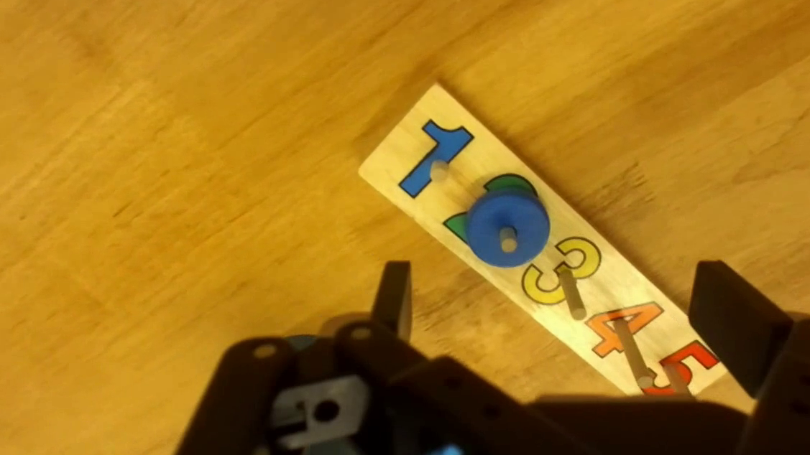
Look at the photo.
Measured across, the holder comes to 54 millimetres.
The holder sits 259 millimetres from the camera.
